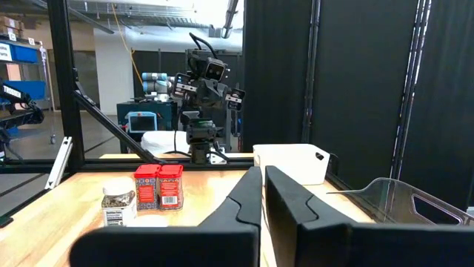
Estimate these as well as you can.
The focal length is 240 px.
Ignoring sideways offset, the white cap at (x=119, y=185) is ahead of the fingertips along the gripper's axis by 0.227 m.
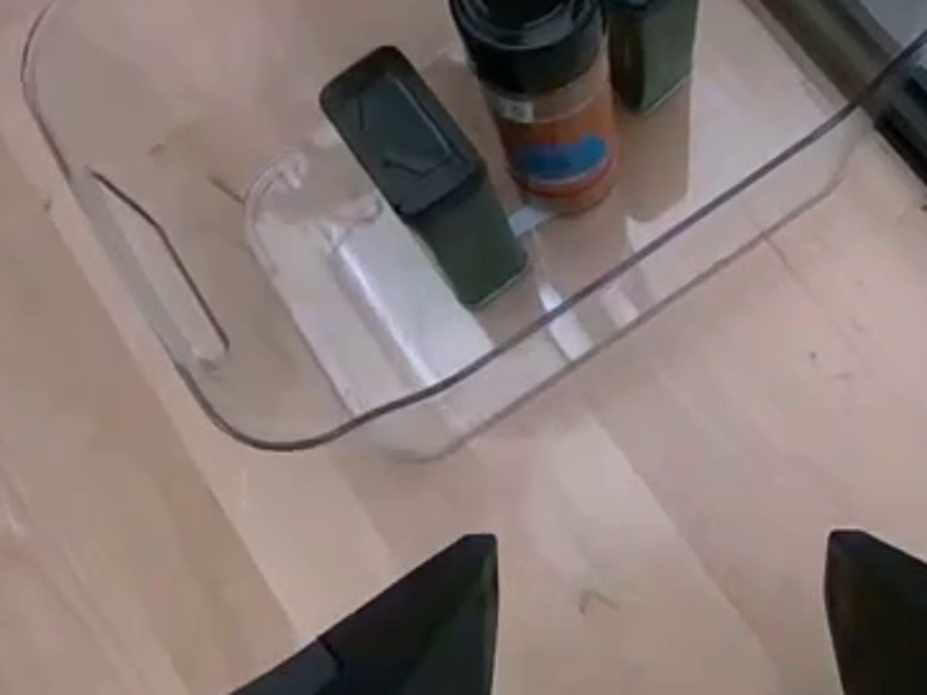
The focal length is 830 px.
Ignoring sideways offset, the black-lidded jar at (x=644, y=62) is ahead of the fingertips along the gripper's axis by 0.219 m.
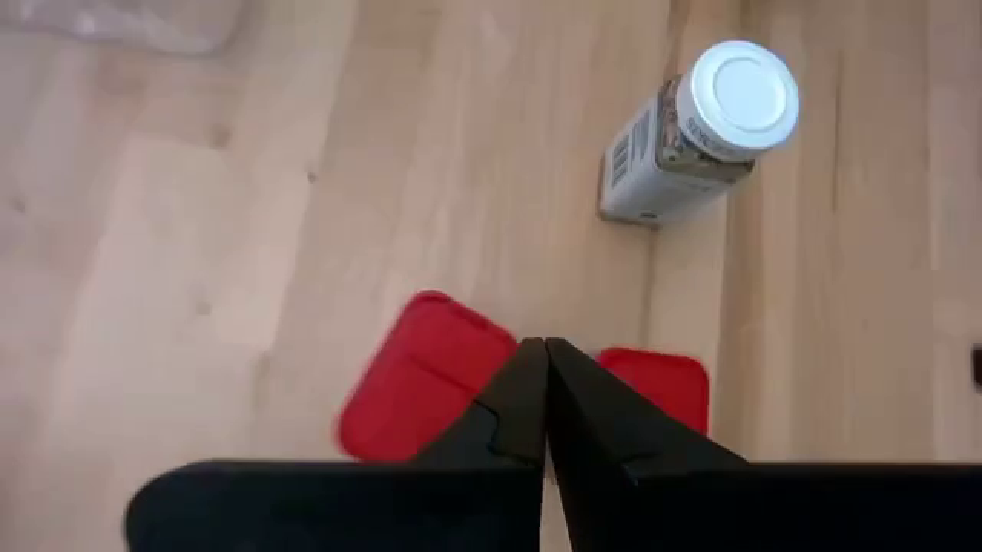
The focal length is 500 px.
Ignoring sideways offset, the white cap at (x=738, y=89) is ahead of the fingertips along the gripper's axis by 0.102 m.
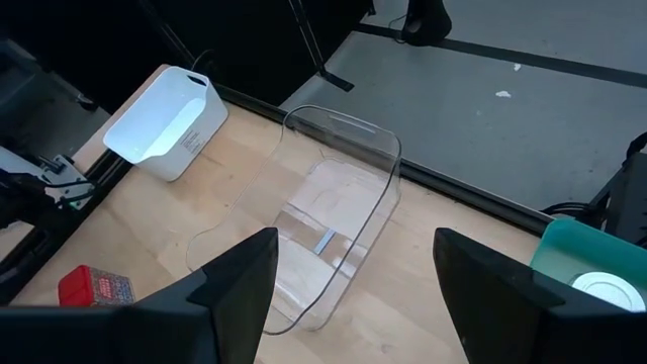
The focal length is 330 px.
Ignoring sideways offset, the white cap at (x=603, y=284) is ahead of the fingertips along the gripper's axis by 0.109 m.
